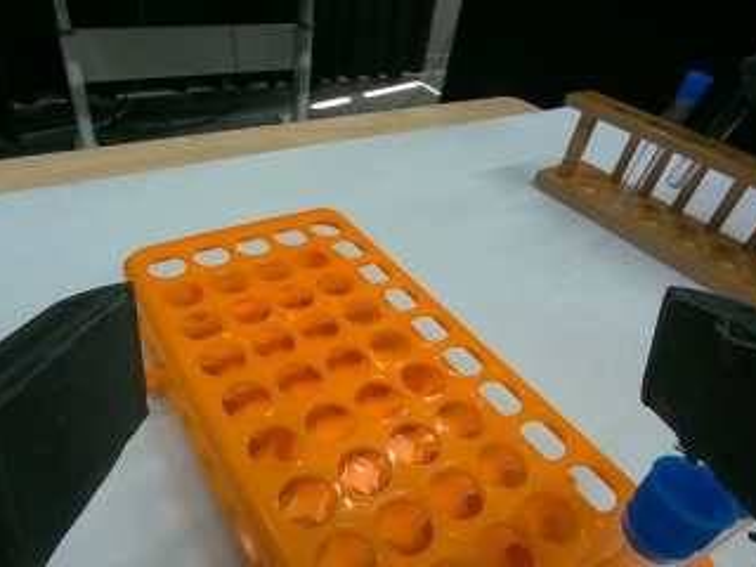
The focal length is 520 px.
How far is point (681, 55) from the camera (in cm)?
101.7
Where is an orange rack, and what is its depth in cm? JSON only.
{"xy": [390, 454], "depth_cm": 18.0}
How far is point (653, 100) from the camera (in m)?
1.084
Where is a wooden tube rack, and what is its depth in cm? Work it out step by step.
Position in the image: (719, 261)
Edge pixels: (681, 270), (732, 150)
Size in pixels = √((732 − 681)² + (270 − 150)²) = 130 px
Real size ≈ 8.9 cm
Depth = focal length × real size / size in pixels = 520 × 8.9 / 130 = 35.6 cm
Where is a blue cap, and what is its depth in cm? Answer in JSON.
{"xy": [683, 509], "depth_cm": 10.0}
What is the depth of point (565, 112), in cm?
65.4
